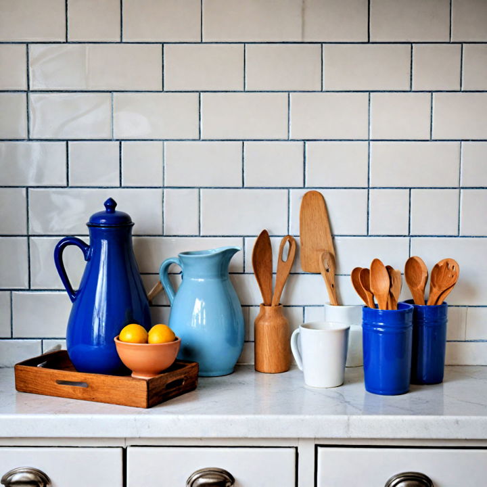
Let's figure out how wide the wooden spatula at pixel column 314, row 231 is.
It's about 0.2 feet across.
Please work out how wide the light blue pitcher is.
I'd put it at 0.5 feet.
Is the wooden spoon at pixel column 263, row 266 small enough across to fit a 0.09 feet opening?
No
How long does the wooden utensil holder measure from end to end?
Probably 0.5 feet.
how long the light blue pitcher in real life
Roughly 0.8 feet at its longest.
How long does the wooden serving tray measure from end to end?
About 1.1 feet.
